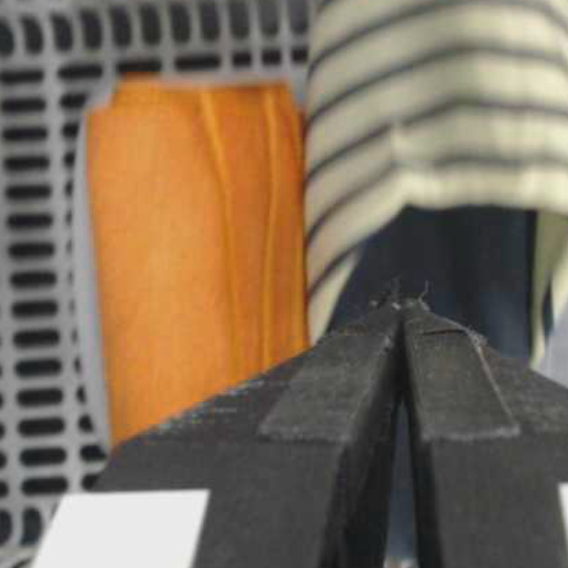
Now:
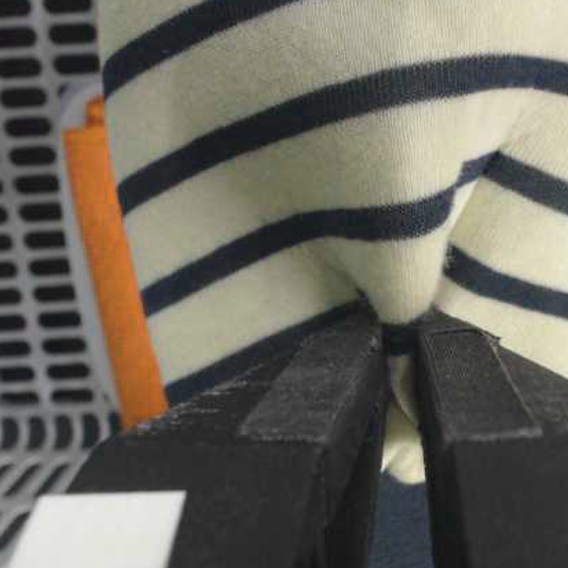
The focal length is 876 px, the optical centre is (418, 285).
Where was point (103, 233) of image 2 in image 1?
[108, 215]
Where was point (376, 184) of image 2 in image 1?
out of view
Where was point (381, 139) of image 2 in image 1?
out of view
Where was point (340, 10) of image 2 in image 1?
out of view
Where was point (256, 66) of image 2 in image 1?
out of view
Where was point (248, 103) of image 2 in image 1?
out of view
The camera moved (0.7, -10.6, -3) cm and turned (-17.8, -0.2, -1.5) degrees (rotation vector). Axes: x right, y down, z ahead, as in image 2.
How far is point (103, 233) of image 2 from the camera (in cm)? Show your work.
Match in image 1: (108, 215)
Lens distortion: small
Without the rotation = (108, 215) rotated by (17.8, 0.2, 1.5) degrees = (93, -84)
Shift in y = -84 - 233 = -317 px
Pixels from centre = -84 - 285 = -369 px
Depth = (focal length * move down - pixels from centre * move ahead) / shift = (876 * (-10.6) - (-369) * (-3)) / (-317) = (-9285.6 - 1107) / (-317) = -10392.6 / (-317) = 32.8 cm
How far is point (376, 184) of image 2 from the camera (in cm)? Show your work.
Match in image 1: out of view, so can't triangulate
Depth ~ 15.4 cm
